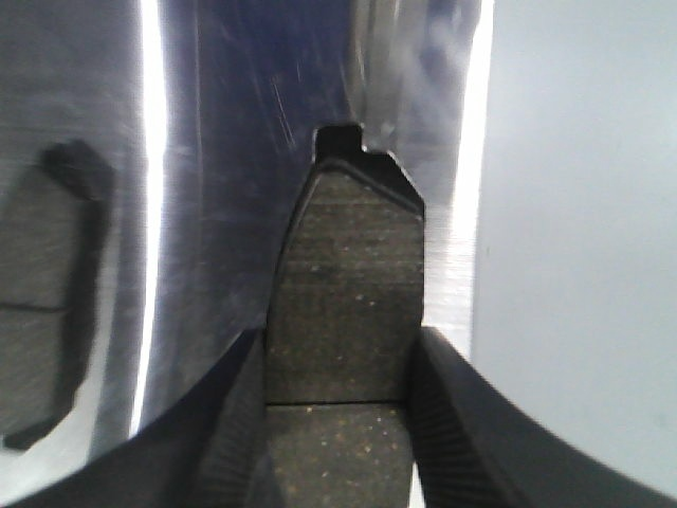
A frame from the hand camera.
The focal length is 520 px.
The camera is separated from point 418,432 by 10.6 cm.
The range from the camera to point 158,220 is 21.4 cm.
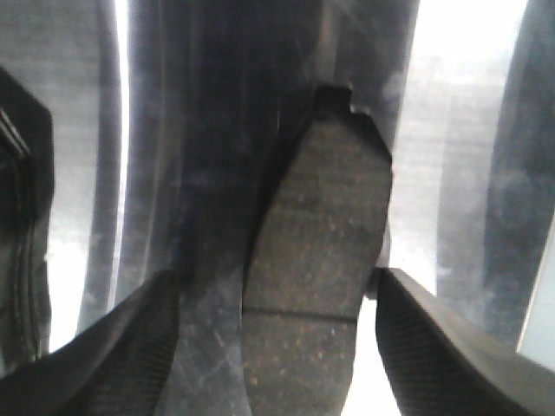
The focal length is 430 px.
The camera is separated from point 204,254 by 13.1 cm.
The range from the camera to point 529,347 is 13.9 cm.
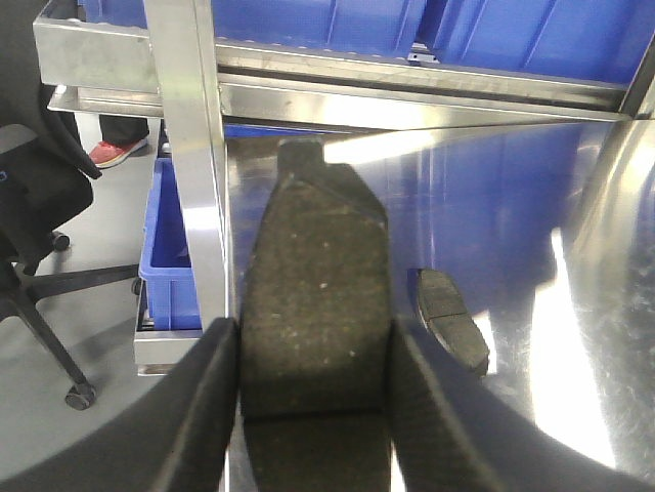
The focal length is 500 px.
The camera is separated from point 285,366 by 10.4 cm.
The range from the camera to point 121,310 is 140.6 cm.
